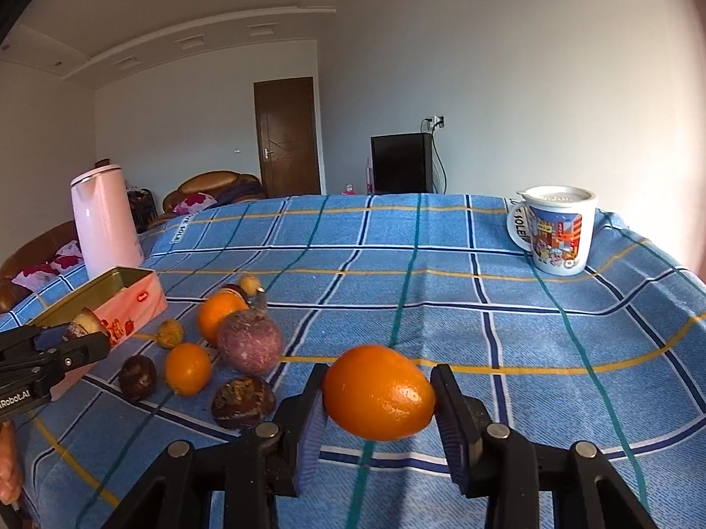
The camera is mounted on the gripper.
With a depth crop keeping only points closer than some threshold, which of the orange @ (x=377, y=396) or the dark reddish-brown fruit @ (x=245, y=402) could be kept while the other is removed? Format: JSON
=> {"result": "the orange"}
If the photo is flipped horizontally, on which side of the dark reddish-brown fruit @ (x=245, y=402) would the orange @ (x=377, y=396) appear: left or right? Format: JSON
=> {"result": "left"}
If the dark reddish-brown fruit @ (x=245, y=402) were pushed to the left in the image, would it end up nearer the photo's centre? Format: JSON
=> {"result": "no"}
